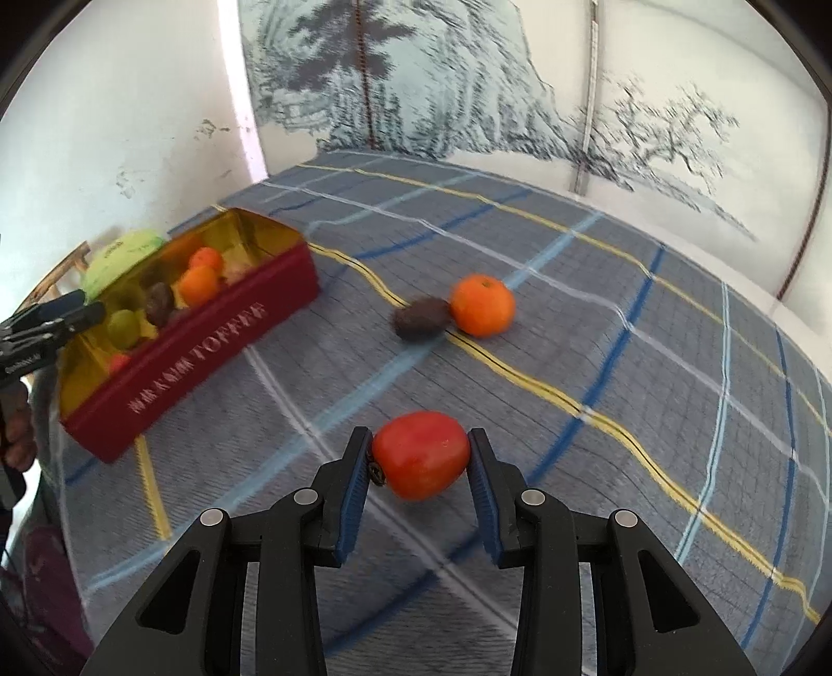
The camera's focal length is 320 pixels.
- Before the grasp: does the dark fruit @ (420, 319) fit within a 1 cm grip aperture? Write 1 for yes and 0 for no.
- 0
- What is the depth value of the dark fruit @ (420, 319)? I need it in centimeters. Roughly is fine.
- 19 cm.
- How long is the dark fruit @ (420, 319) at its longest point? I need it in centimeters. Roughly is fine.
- 4 cm.
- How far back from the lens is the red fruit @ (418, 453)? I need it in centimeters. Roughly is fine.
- 10 cm.
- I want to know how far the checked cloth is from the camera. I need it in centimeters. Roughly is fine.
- 21 cm.
